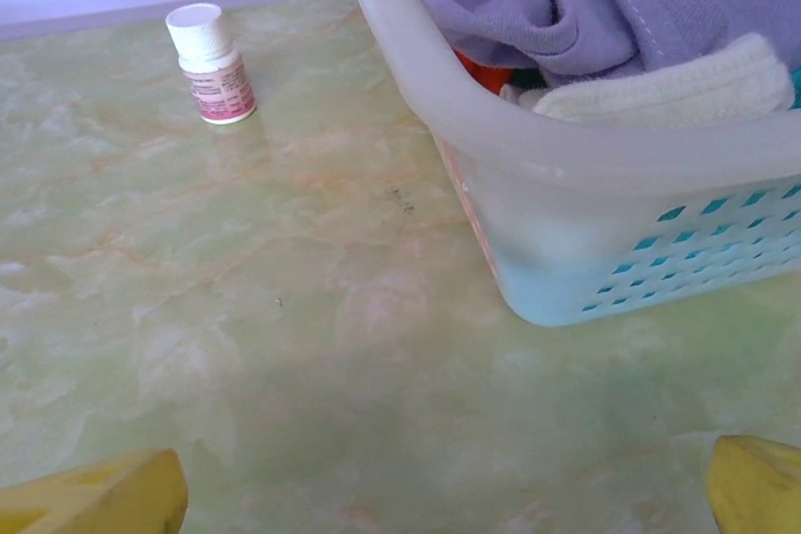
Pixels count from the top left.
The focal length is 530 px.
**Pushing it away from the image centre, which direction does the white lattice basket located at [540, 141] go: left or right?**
right

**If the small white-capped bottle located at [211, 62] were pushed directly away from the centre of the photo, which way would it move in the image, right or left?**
left

